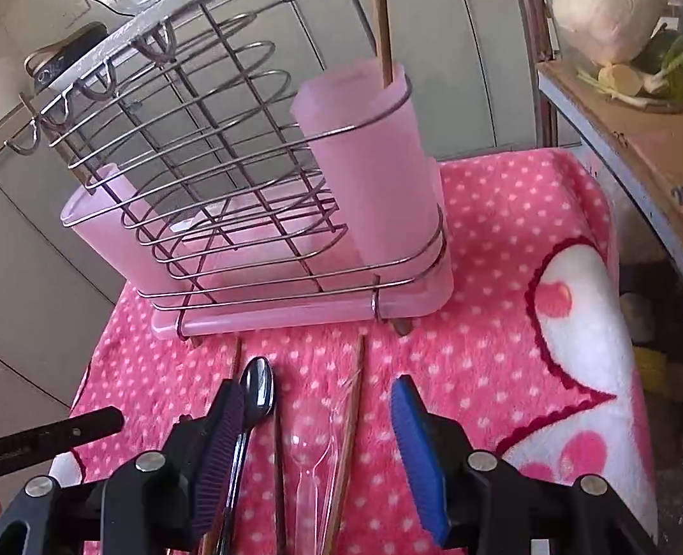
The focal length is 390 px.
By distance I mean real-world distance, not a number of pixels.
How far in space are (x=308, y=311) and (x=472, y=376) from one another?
0.396 feet

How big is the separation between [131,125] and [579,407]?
1.23 metres

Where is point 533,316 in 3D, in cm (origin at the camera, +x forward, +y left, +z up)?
(24.8, -13.3, -2.6)

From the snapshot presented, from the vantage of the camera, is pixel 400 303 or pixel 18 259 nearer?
pixel 400 303

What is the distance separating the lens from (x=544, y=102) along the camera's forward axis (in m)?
0.47

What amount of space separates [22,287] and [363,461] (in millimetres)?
968

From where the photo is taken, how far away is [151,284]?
0.31 meters

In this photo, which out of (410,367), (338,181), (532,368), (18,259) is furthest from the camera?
(18,259)

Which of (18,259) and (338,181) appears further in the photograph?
(18,259)

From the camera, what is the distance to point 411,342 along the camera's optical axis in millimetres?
272

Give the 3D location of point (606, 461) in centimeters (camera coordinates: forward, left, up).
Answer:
(16.4, -15.0, -10.0)

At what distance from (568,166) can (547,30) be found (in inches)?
9.42

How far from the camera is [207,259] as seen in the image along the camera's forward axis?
0.35 m

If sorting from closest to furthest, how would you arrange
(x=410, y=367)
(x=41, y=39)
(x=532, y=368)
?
(x=532, y=368)
(x=410, y=367)
(x=41, y=39)

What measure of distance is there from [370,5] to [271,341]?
33.08 inches

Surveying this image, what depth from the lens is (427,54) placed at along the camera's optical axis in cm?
85.9

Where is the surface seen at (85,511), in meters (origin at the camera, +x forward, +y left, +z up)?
(0.059, 0.053, -0.050)

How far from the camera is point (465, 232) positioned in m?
0.31

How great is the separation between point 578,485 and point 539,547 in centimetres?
14.3

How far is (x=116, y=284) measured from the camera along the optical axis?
108.9 cm

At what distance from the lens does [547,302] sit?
24.8 centimetres

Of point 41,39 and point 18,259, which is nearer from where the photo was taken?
point 18,259

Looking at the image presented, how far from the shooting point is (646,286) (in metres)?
0.51
